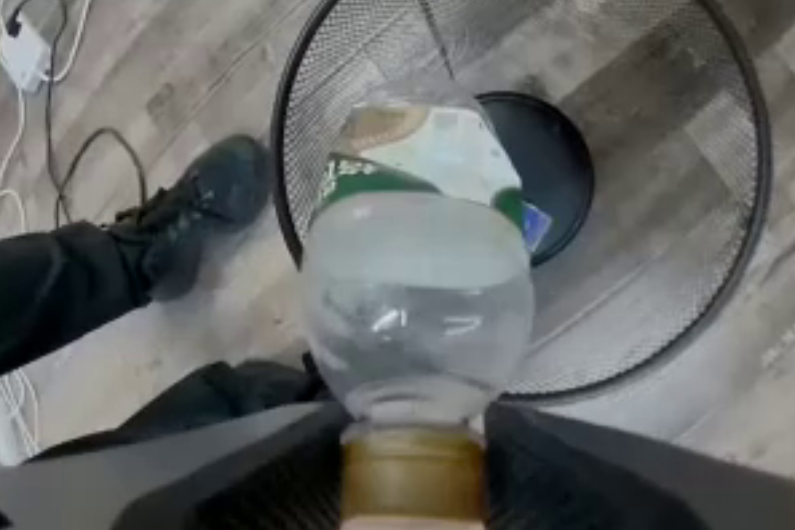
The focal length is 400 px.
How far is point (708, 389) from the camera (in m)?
0.392
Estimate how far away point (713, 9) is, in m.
0.151
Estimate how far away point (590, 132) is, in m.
0.421
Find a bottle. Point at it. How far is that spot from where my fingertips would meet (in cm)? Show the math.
Where the fingertips would meet: pixel (385, 405), depth ≈ 10.7 cm
Bottle: pixel (418, 295), depth ≈ 10.4 cm
Forward = object depth − fingertip depth = 10.4 − 10.7 = -0.3 cm
Right of the fingertips ≈ 0.9 cm
Down from the fingertips ≈ -3.2 cm
Distance = √(forward² + right² + down²) = √((-0.3)² + 0.9² + (-3.2)²) = 3.3 cm
